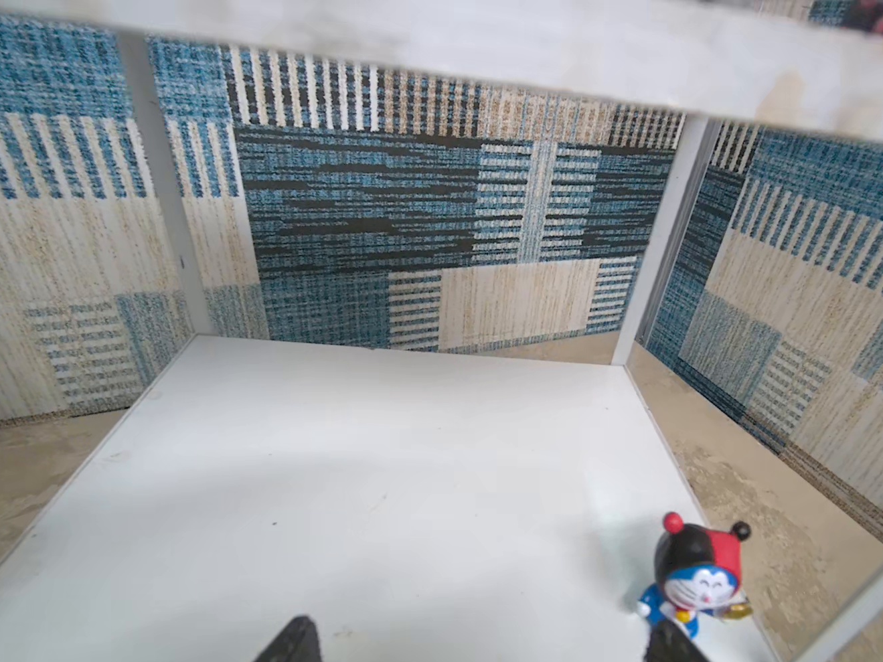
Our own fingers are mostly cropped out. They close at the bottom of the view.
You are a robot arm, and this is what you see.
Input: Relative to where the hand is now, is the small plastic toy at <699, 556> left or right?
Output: The answer is right.
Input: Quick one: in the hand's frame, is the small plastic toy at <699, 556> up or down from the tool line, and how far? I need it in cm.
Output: Move 2.9 cm down.
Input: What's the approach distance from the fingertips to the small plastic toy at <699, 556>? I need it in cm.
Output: 5.0 cm.
